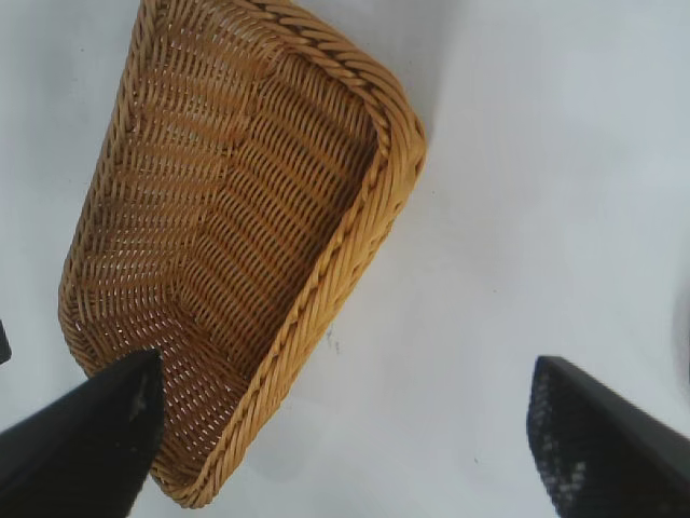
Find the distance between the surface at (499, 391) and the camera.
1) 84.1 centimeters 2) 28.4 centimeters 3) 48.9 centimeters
2
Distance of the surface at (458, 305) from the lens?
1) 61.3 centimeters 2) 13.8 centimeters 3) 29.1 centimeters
3
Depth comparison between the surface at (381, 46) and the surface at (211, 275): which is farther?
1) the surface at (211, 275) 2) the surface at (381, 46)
1
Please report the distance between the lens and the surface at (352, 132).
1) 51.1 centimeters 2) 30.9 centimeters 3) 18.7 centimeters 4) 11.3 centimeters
2
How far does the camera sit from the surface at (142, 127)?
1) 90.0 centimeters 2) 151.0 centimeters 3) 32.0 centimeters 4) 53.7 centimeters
3
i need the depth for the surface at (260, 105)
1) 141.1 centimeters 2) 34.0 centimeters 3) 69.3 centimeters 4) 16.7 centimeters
2
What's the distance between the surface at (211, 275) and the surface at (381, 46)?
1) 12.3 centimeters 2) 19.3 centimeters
2
